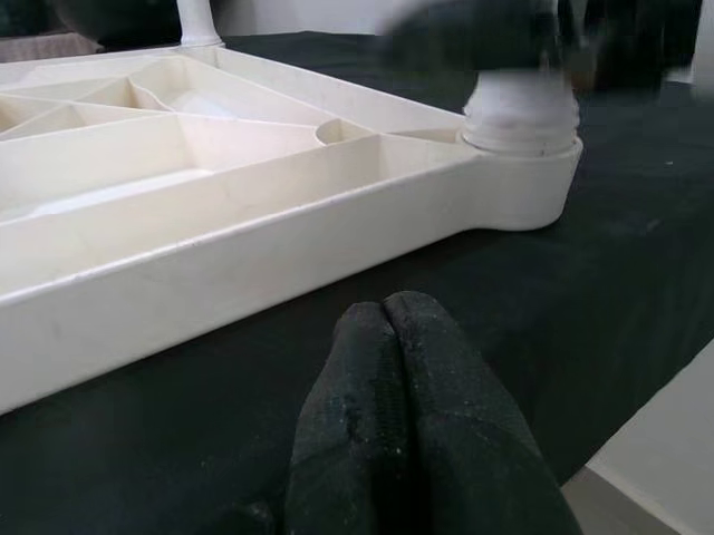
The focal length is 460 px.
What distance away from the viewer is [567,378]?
0.171 m

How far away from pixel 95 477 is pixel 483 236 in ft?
0.534

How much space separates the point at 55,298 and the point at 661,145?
0.333 meters

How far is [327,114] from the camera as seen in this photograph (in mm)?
253

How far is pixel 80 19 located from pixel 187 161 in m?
0.901

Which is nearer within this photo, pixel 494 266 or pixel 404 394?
pixel 404 394

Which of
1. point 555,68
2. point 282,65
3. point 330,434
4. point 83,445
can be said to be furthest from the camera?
point 282,65

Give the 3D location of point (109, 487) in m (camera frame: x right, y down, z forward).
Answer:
(-0.061, 0.053, 0.109)

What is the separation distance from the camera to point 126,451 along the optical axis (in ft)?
0.378

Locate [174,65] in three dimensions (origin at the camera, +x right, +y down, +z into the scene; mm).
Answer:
(-163, -175, 394)

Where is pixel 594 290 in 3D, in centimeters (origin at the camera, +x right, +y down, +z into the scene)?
(8.8, 0.9, 17.3)

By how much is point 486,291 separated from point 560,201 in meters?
0.067

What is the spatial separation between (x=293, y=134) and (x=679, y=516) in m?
0.836

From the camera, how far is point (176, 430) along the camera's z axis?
12.0 centimetres

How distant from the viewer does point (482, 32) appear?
6.29 inches

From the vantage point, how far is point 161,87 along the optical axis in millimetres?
384

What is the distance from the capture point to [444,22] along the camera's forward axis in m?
0.161

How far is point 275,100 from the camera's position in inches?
11.65

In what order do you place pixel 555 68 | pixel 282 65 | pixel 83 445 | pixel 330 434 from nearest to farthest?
1. pixel 330 434
2. pixel 83 445
3. pixel 555 68
4. pixel 282 65

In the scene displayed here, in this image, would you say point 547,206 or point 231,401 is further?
point 547,206

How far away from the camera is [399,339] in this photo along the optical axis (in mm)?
78

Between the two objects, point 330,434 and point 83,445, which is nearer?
point 330,434

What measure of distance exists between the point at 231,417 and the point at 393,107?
19.0 centimetres
